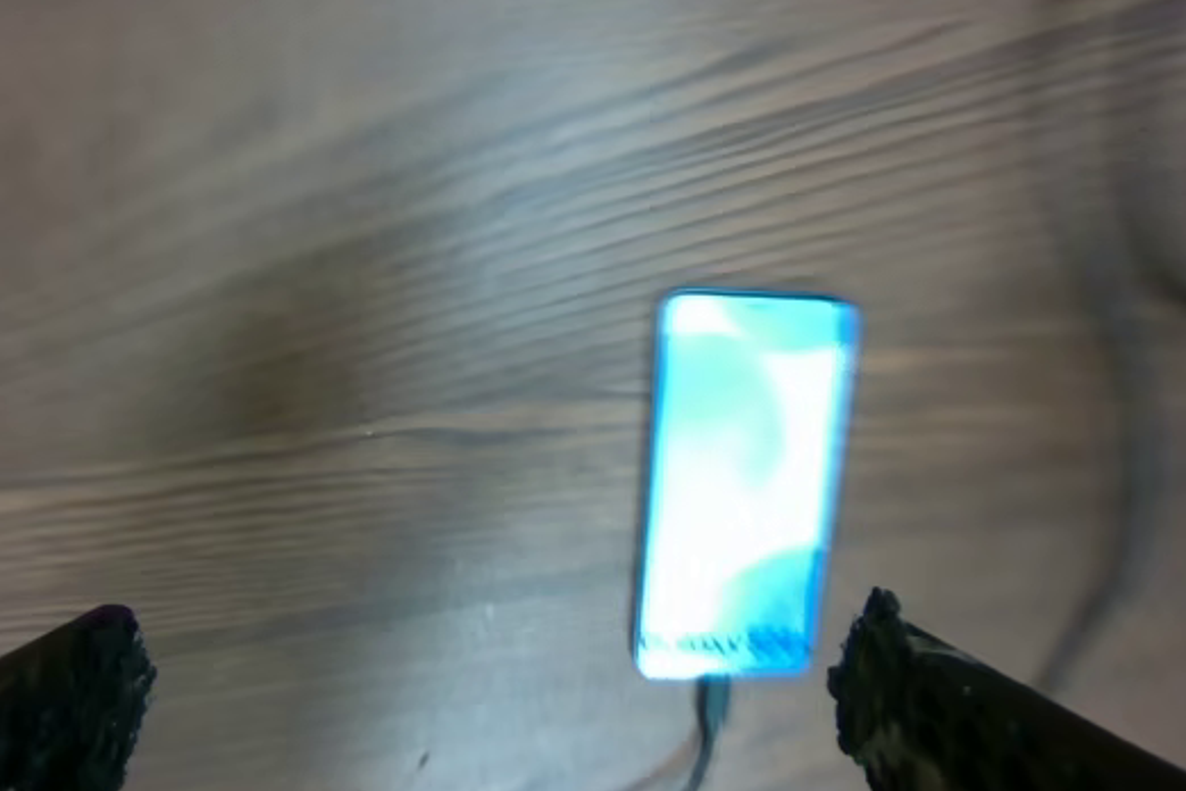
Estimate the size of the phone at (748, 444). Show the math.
Physical span ≈ 15.7 cm
Edge pixels: (732, 673), (760, 292)
Apparent span = √((760 − 732)² + (673 − 292)²) = 382 px
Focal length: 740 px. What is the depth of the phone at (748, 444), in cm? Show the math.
Depth = focal length × physical span ÷ apparent span = 740 × 15.7 ÷ 382 = 30.4 cm
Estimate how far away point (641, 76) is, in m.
0.27
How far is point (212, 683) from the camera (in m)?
0.29
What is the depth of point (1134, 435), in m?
0.32
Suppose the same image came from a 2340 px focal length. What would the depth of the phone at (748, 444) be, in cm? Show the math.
Depth = focal length × physical span ÷ apparent span = 2340 × 15.7 ÷ 382 = 96.2 cm
